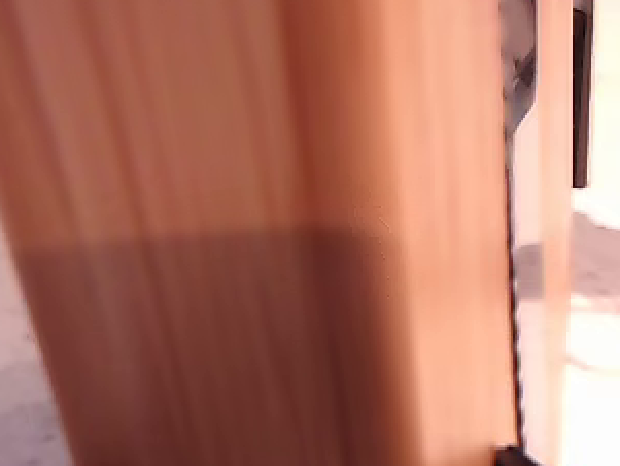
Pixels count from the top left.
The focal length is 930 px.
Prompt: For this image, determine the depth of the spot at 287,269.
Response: 0.072 m.

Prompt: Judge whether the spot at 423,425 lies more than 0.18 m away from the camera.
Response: No.

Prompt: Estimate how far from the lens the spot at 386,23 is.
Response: 0.067 m.

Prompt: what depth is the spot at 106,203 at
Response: 0.071 m.

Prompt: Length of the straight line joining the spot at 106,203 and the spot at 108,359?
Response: 0.014 m.

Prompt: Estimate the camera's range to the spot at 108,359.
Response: 0.077 m.

